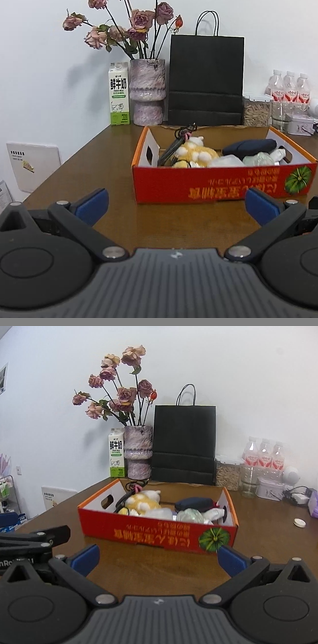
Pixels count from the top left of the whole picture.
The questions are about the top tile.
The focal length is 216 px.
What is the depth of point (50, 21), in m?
0.77
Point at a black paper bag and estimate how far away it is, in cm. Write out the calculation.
Position in the image: (206, 78)
Opposite edges: (168, 79), (243, 81)
Size in the image = sqrt((243 - 168)^2 + (81 - 79)^2) = 75 px
Real size ≈ 25.4 cm
Depth = focal length * real size / size in the image = 216 * 25.4 / 75 = 73.2 cm
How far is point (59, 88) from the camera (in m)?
0.87
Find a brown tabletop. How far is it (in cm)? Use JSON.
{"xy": [179, 226], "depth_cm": 29.7}
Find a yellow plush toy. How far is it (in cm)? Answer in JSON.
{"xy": [193, 153], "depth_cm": 43.6}
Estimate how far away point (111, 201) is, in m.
0.35
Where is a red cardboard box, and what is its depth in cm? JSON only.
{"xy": [222, 182], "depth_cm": 33.1}
